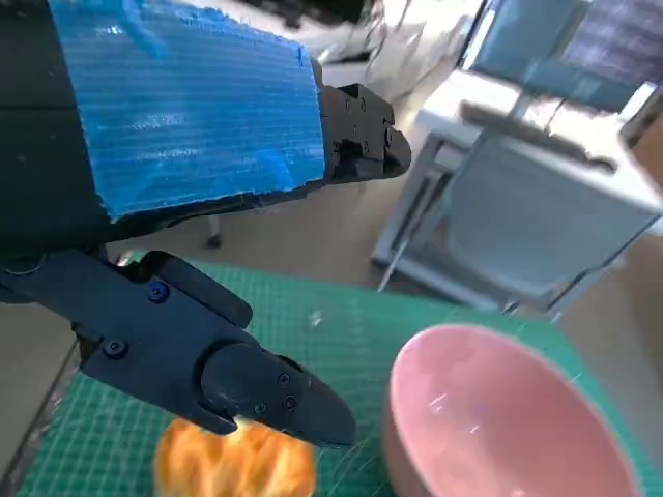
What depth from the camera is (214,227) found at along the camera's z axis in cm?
142.3

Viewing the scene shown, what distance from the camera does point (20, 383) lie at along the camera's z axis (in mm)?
847

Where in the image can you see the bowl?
(496, 425)

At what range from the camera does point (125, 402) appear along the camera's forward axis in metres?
0.297

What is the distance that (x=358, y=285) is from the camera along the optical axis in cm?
147.5

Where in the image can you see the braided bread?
(232, 467)

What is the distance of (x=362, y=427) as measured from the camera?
34.9cm

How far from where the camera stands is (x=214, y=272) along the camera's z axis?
0.436 m

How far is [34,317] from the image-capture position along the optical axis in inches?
38.61
